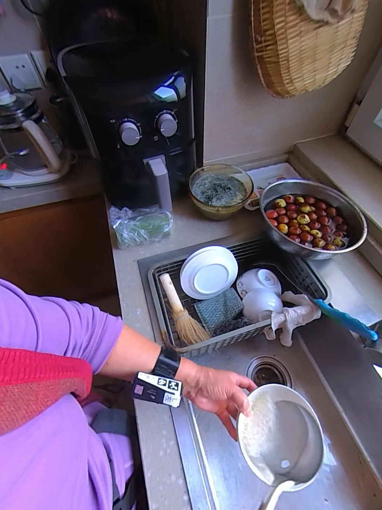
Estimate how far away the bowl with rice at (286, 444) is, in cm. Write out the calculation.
Opposite edges: (291, 388), (291, 491)
True size ≈ 15.6 cm
Apparent size = 491 - 388 = 103 px
Focal length ≈ 240 px
Distance = focal length · true size / apparent size = 240 · 15.6 / 103 = 36.3 cm
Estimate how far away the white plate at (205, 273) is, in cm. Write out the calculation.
Opposite edges: (179, 273), (237, 273)
True size ≈ 14.7 cm
Apparent size = 237 - 179 = 58 px
Distance = focal length · true size / apparent size = 240 · 14.7 / 58 = 60.8 cm
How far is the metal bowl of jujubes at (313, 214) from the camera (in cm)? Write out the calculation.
Opposite edges: (264, 219), (365, 219)
True size ≈ 24.9 cm
Apparent size = 365 - 264 = 101 px
Distance = focal length · true size / apparent size = 240 · 24.9 / 101 = 59.2 cm
